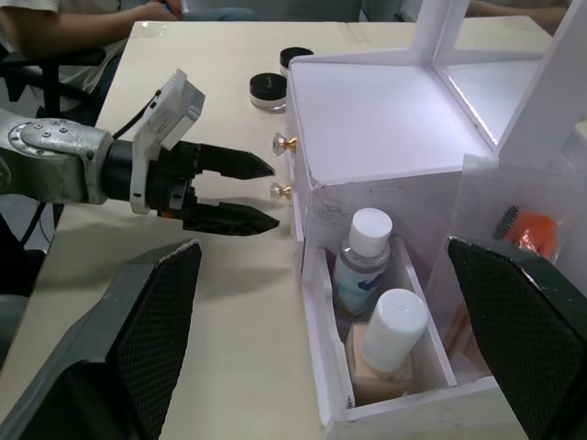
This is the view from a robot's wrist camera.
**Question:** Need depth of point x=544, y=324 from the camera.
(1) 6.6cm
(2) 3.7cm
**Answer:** 1

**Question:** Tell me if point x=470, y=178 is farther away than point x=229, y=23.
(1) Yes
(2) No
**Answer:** 2

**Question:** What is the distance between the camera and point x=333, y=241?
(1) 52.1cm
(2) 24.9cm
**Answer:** 2

